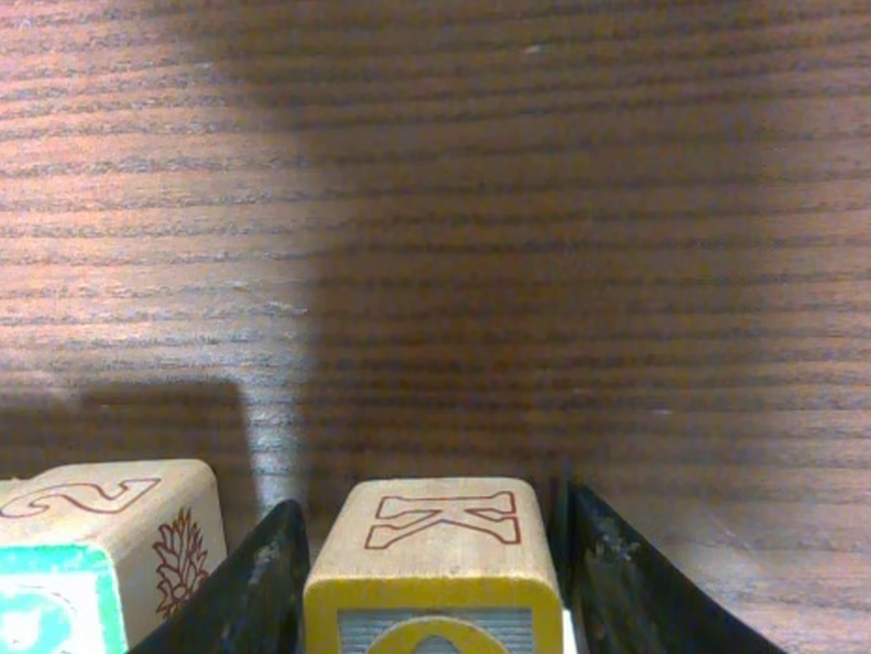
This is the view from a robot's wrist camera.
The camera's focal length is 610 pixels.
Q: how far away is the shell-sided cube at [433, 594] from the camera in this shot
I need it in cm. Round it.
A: 7 centimeters
